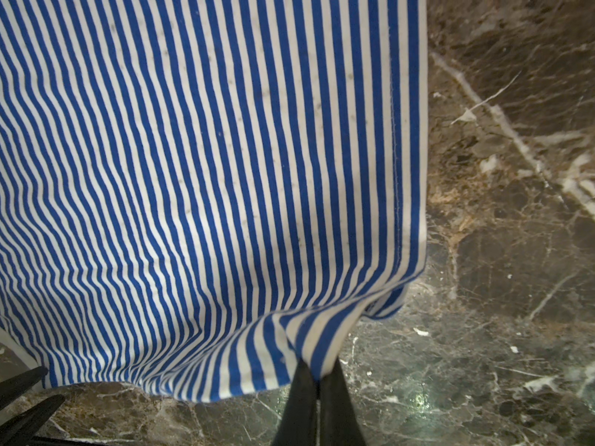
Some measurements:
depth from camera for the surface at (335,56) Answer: Its depth is about 124 millimetres.
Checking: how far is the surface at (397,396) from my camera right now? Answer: Around 179 millimetres.
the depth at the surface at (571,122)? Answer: 109 millimetres from the camera.
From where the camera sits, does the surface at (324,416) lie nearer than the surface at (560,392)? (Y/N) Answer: Y.
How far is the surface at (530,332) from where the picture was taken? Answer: Close to 142 millimetres.
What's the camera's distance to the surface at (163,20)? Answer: Roughly 141 millimetres from the viewpoint.
